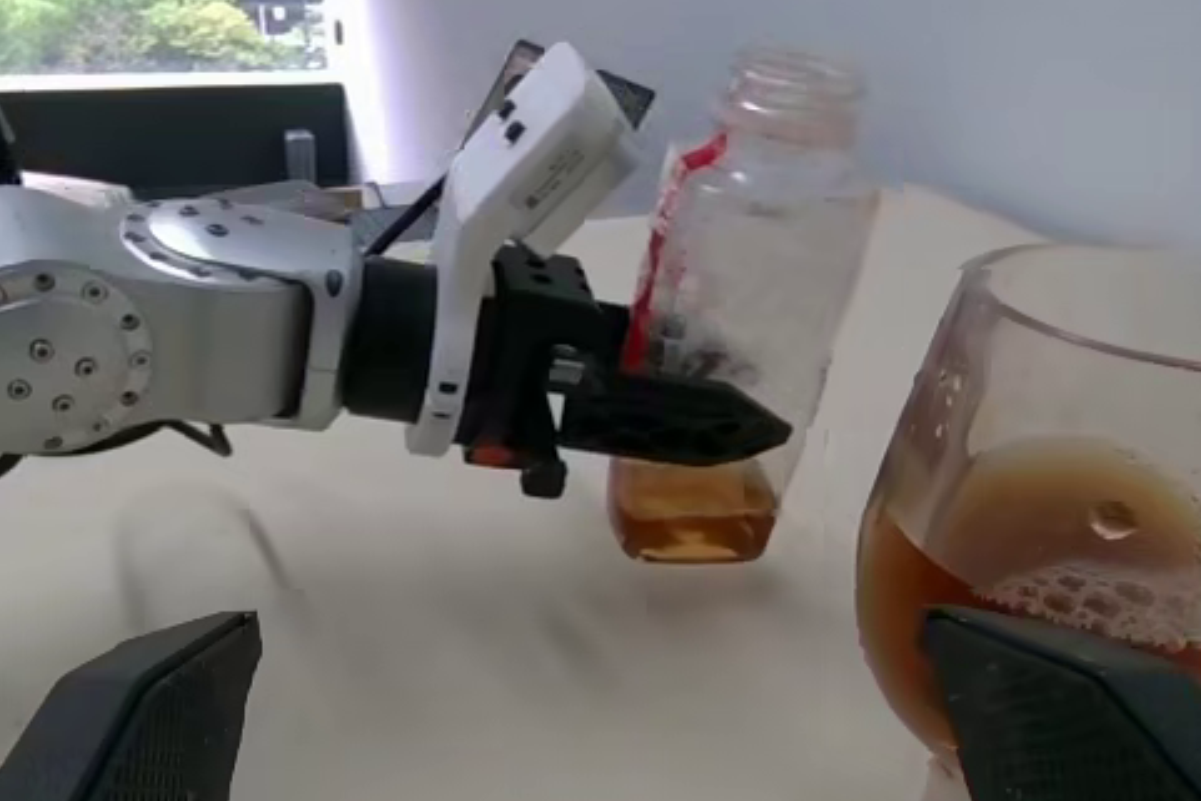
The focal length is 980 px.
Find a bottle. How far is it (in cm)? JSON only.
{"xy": [762, 218], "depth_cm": 27.1}
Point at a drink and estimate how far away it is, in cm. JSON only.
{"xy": [1122, 535], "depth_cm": 13.5}
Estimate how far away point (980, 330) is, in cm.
14.3
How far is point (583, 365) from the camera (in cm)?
28.2
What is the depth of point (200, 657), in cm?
8.8
